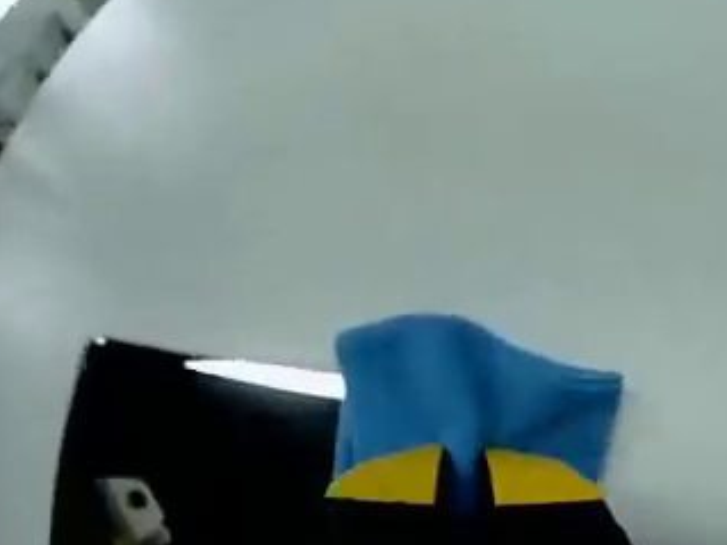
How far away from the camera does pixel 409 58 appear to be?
0.227 m

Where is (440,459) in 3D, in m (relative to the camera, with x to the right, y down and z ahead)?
(0.016, 0.042, 0.101)

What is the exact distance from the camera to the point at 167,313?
0.219 m

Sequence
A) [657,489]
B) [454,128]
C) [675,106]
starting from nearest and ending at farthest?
[657,489] → [675,106] → [454,128]

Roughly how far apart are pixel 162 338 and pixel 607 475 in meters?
0.191

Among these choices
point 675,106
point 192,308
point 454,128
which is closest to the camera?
point 675,106

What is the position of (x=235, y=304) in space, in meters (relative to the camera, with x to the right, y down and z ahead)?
(-0.055, 0.014, 0.201)

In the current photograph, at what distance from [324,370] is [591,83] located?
15.6 centimetres

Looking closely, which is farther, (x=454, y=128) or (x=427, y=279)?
(x=454, y=128)

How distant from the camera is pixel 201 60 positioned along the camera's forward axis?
0.337m

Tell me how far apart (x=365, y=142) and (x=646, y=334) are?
0.143 m

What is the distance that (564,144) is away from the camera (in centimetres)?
16.6

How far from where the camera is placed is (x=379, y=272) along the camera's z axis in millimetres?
176

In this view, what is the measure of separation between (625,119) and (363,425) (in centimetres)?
14.5

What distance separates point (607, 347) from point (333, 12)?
26.5 centimetres

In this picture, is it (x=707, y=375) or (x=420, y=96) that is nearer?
(x=707, y=375)

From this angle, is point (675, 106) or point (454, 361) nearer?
point (454, 361)

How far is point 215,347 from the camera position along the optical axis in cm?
19.6

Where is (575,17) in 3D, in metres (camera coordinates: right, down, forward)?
(0.100, -0.124, 0.193)

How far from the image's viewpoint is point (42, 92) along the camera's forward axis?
609 millimetres

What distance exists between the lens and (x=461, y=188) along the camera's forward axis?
0.177m

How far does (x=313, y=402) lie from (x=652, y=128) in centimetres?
15.9

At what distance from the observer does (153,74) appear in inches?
14.71
